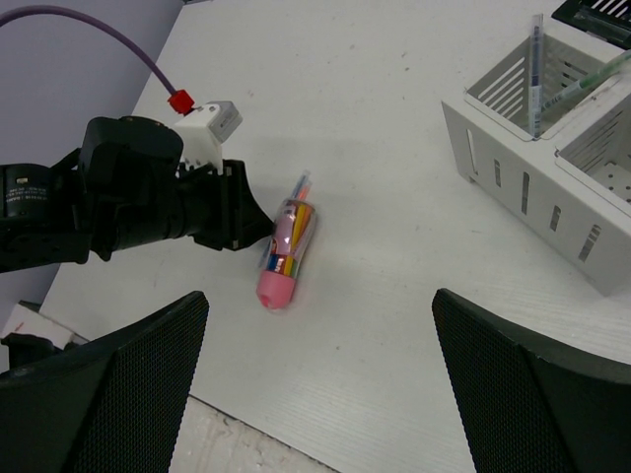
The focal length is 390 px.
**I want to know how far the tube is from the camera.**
45.9 cm.

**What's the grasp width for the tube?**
4.4 cm.

